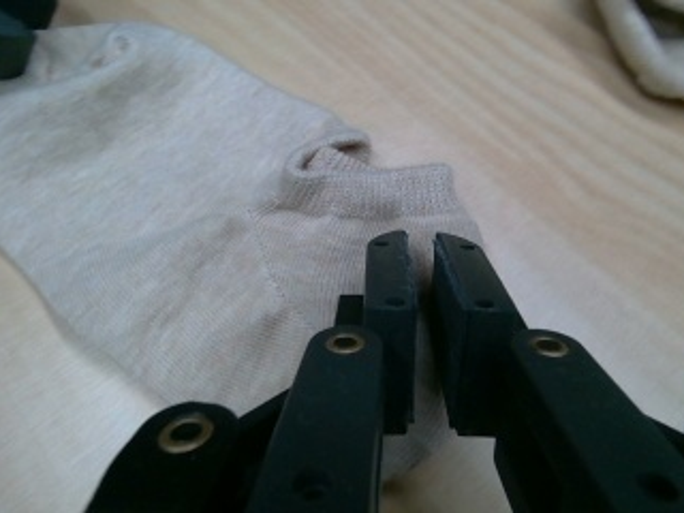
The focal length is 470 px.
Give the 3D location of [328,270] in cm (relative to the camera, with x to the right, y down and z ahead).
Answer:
(-0.3, 0.3, 10.0)

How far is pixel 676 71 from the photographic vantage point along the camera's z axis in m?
0.14

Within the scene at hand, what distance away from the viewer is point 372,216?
10.7cm

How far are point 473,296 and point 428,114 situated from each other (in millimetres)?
85

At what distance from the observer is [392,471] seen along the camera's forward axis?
3.45 inches

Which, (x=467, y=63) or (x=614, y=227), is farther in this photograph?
(x=467, y=63)

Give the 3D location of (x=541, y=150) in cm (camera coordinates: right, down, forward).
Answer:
(6.0, -3.2, 13.4)

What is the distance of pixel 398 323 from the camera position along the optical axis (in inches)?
2.85

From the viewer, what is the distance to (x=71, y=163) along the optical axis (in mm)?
123

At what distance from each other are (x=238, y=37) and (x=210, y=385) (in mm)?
122

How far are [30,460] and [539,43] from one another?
18.6cm

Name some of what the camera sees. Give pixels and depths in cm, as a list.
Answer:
- sock [144,161]: 12.2 cm

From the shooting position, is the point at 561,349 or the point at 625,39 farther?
the point at 625,39

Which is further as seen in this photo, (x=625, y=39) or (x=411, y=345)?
(x=625, y=39)

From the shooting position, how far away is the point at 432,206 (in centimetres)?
11.0

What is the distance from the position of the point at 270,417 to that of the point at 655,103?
152 millimetres

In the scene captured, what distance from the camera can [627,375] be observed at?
103mm

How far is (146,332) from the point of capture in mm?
97
